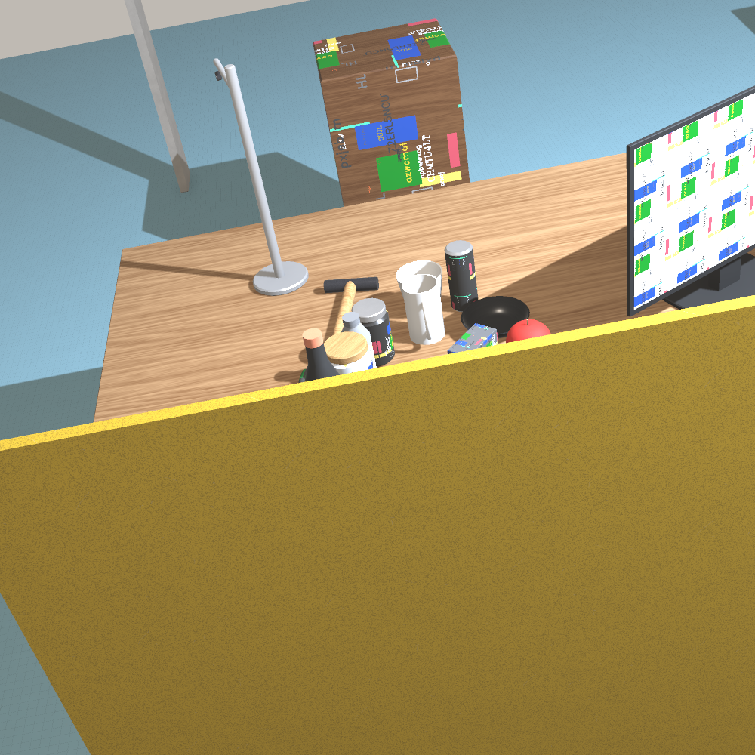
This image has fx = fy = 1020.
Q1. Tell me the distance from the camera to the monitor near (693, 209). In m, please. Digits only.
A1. 1.73

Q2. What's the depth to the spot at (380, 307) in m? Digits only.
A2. 1.82

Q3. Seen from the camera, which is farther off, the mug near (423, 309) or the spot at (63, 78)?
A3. spot at (63, 78)

